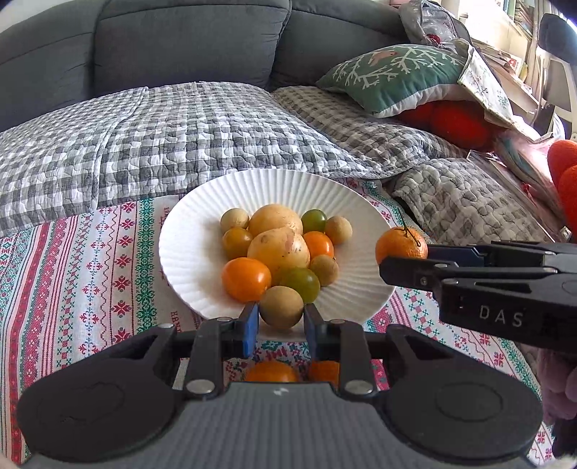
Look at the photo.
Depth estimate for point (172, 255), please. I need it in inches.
8.0 in, roughly.

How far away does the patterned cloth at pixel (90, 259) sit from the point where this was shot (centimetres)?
The depth is 22.4 cm.

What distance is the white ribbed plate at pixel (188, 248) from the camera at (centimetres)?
The depth is 22.2 cm.

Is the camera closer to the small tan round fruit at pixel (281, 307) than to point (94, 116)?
yes

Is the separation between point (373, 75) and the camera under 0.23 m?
no

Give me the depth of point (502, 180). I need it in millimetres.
It's 337 mm away.

